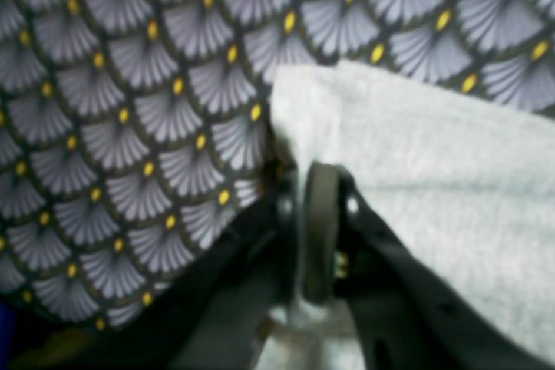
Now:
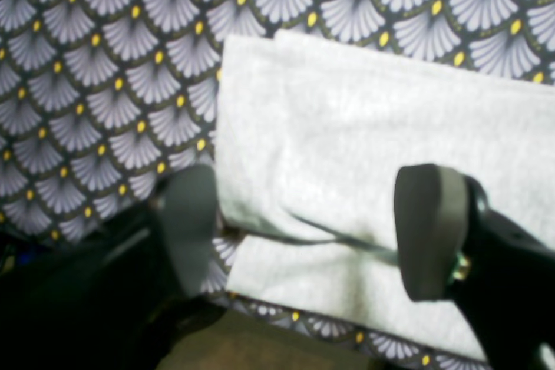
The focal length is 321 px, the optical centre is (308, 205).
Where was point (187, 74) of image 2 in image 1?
[212, 109]
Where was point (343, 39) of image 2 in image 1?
[417, 79]
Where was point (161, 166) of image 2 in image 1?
[170, 220]
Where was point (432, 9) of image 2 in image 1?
[532, 52]
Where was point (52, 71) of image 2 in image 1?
[40, 94]
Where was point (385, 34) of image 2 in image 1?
[471, 77]
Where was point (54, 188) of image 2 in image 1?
[31, 237]
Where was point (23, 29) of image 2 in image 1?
[7, 40]
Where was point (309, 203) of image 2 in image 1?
hidden
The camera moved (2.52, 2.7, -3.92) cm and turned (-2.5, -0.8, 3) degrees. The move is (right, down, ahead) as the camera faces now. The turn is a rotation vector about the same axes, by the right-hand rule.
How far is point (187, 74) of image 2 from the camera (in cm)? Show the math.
Match in image 1: (212, 109)
Lens distortion: small
With the camera's turn undone = (212, 109) rotated by (2.5, 0.8, -3) degrees = (210, 99)
Shift in y = 99 - 74 = 25 px
Pixels from centre = 99 - 205 = -106 px
Depth = (focal length * move down - pixels from centre * move ahead) / shift = (321 * 2.7 - (-106) * (-3.92)) / 25 = (866.7 - 415.52) / 25 = 451.18 / 25 = 18.0 cm
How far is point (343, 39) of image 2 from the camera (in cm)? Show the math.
Match in image 1: (417, 79)
Lens distortion: small
With the camera's turn undone = (417, 79) rotated by (2.5, 0.8, -3) degrees = (417, 56)
Shift in x = 417 - 343 = 74 px
Pixels from centre = 417 - 308 = 109 px
Depth = (focal length * move right - pixels from centre * move ahead) / shift = (321 * 2.52 - 109 * (-3.92)) / 74 = (808.92 - (-427.28)) / 74 = 1236.2 / 74 = 16.7 cm
